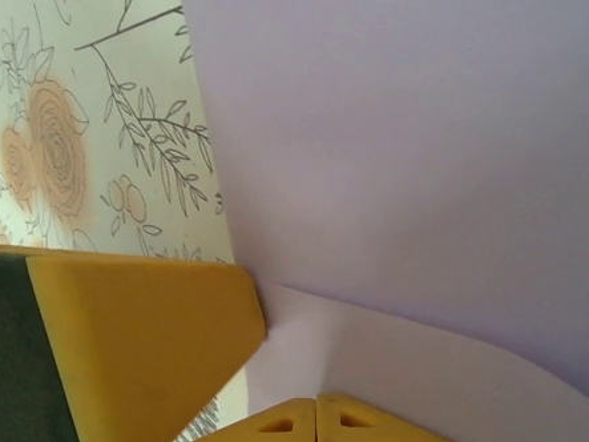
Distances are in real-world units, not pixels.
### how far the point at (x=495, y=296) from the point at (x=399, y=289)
1.5 cm

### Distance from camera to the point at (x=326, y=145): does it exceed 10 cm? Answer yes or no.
No

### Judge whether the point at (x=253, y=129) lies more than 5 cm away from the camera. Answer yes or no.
Yes

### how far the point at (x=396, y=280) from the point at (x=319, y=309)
1.8 cm

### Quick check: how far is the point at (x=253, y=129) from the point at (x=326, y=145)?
1.8 cm

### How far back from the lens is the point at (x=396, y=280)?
7.5 cm

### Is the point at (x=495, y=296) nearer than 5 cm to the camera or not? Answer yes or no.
No

